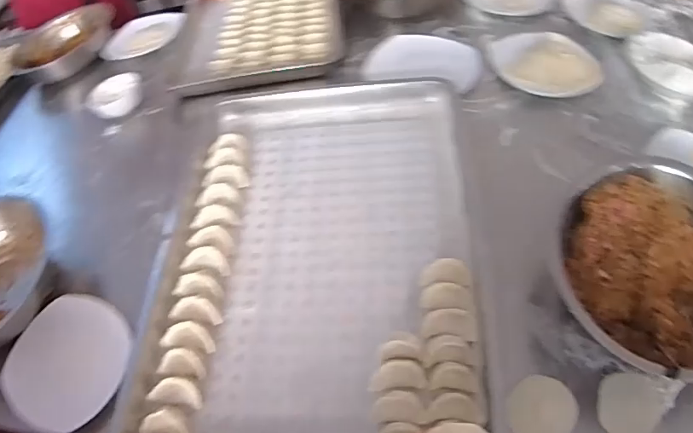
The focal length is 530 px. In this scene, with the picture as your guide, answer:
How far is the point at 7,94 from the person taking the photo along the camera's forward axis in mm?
1010

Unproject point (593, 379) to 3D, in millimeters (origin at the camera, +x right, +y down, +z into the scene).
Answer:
(259, 165, 484)

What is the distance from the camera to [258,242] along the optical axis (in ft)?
2.211

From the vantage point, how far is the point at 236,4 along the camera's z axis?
1073 mm

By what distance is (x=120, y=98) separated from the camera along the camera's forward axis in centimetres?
86.7

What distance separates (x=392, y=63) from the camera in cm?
83.8

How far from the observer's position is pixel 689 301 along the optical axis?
51.5cm

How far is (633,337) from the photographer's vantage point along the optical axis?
1.669 ft

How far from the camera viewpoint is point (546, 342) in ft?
1.769

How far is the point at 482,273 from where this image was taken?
21.83 inches
